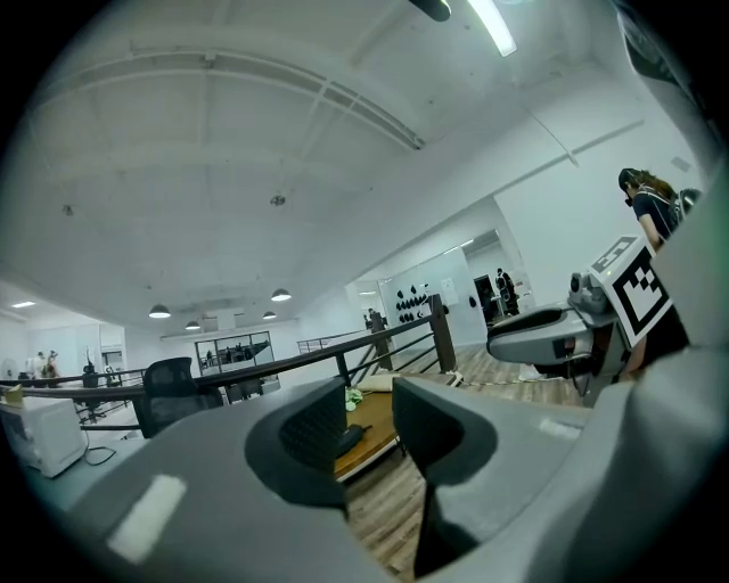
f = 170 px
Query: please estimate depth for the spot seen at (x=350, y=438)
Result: 0.47m
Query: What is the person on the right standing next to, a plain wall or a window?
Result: a plain wall
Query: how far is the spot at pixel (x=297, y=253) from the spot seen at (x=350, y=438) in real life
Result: 4.14m
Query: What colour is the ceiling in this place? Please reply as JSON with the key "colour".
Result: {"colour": "white"}
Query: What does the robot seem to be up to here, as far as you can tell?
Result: holding its gripper open, with nothing grasped
